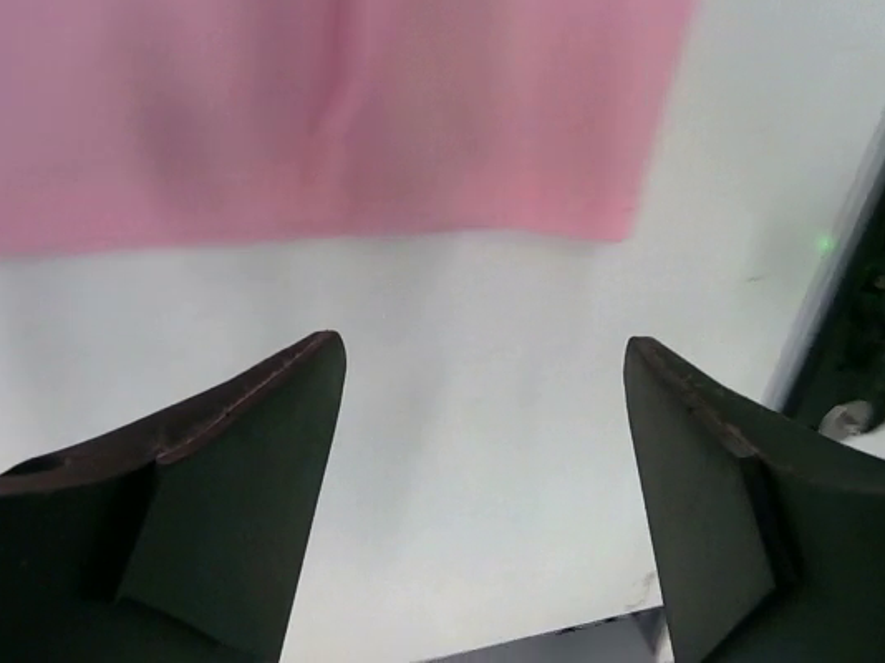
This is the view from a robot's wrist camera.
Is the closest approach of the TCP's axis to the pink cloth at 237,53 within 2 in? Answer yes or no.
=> No
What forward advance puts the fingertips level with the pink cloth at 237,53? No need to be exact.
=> 7 cm in the pointing direction.
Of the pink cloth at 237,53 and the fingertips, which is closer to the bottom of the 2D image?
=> The fingertips are closer to the bottom edge than the pink cloth at 237,53.
